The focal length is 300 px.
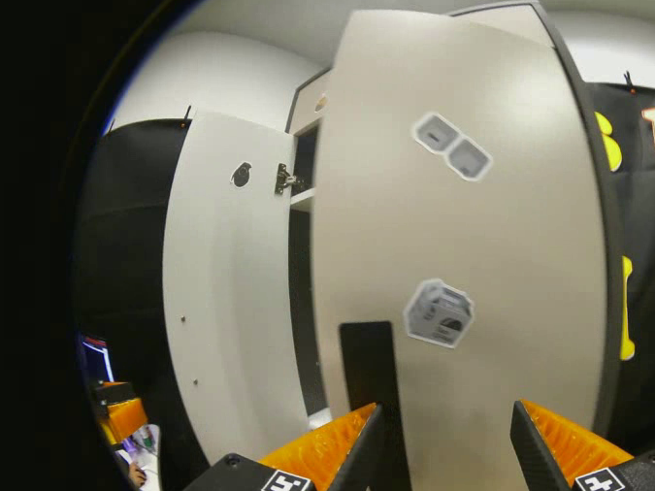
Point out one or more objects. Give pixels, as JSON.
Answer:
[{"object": "handle", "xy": [372, 368]}]

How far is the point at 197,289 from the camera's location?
395 millimetres

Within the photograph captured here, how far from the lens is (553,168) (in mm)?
202

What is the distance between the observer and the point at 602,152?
182 mm

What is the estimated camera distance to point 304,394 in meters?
0.490

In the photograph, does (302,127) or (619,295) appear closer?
(619,295)

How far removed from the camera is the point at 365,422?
117 mm

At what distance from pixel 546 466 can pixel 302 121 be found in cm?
62.5

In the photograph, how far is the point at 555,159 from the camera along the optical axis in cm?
20.3

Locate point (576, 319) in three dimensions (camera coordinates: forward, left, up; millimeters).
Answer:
(176, -210, -65)

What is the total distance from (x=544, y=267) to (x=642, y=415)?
0.857m

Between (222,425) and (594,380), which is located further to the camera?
(222,425)

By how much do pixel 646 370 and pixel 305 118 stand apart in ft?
3.645

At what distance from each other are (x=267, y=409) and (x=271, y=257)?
29.2cm

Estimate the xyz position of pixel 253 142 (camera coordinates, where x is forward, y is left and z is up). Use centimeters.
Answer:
(47.5, 15.4, 21.4)

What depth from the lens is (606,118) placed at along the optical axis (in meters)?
0.496

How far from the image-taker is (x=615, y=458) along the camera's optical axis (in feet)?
0.107

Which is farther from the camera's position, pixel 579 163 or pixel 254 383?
pixel 254 383
